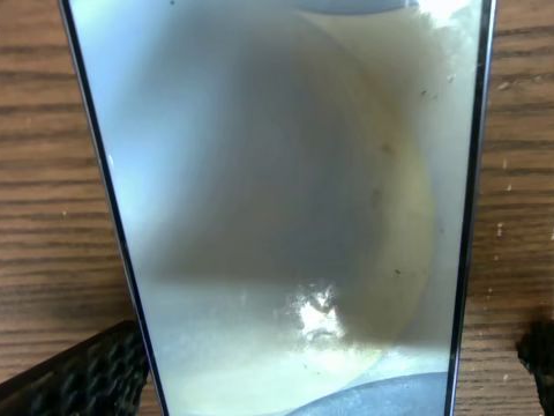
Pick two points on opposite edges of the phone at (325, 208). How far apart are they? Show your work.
Actual size ≈ 7.8 cm
Opposite edges: (110, 208), (472, 208)
Size in pixels = 472 − 110 = 362 px
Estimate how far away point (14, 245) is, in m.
0.091
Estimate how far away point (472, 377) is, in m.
0.101
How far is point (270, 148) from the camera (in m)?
0.075
